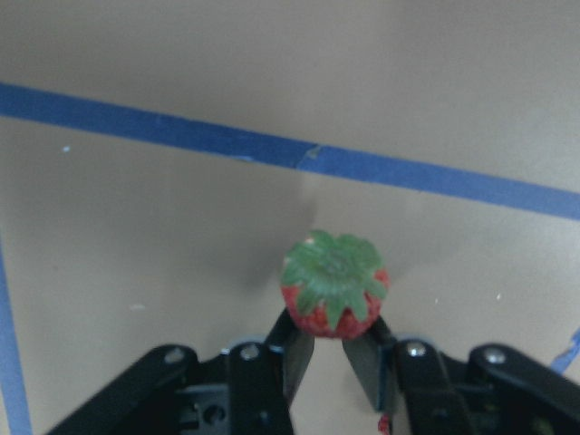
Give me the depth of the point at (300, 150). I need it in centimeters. 13.0 centimeters
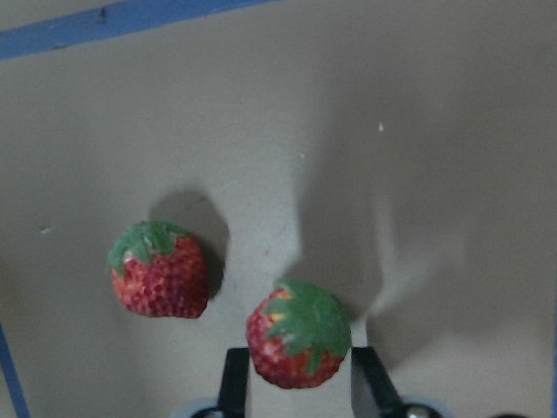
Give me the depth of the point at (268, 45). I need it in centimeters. 14.0 centimeters
